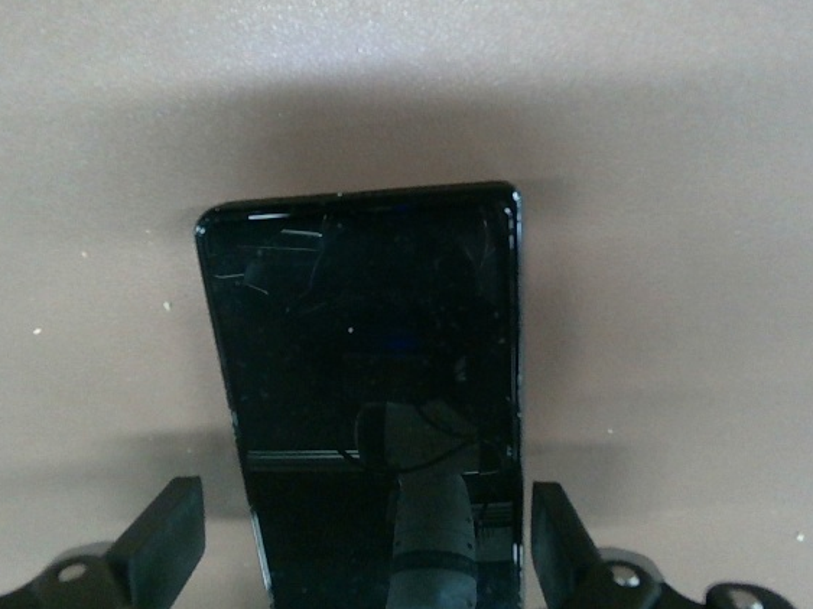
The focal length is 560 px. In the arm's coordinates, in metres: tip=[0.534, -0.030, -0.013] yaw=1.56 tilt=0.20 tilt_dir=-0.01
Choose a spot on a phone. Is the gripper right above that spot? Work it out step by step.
Phone: at (366, 306)
Spot straight below the gripper: (372, 494)
Gap right in the picture ≈ 0.001 m
Gap up in the picture ≈ 0.066 m
Picture right, in the arm's axes = (cos(yaw), sin(yaw)) = (cos(1.56), sin(1.56)) = (0.011, 1.000)
Picture up, in the arm's axes = (-sin(yaw), cos(yaw)) = (-1.000, 0.011)
Move = gap right · picture right + gap up · picture up = 0.001 · (0.011, 1.000) + 0.066 · (-1.000, 0.011) = (-0.066, 0.002) m
Target = tip + move = (0.534, -0.030) + (-0.066, 0.002) = (0.468, -0.028) m
Length of the move = √((-0.066)² + 0.002²) = 0.066 m
Lined up (within 0.02 m)? 0.066 ≥ 0.02, so no
